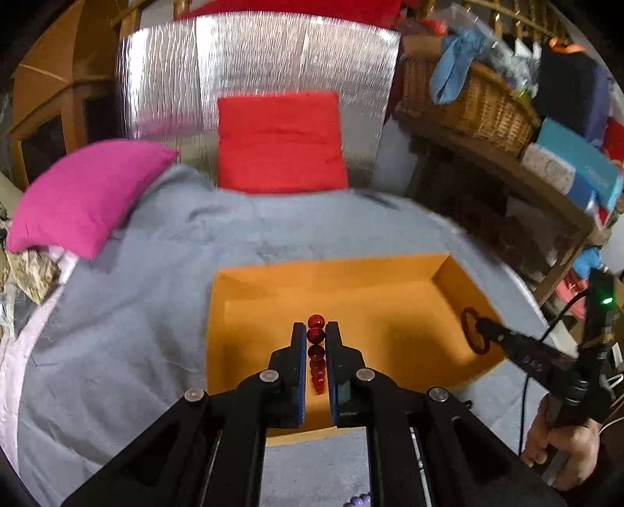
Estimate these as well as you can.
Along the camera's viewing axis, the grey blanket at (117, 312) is 10.8 inches out.
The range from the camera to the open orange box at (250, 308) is 12.3 inches.
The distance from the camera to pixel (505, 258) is 26.2 inches.
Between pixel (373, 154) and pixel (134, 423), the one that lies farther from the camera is pixel (373, 154).
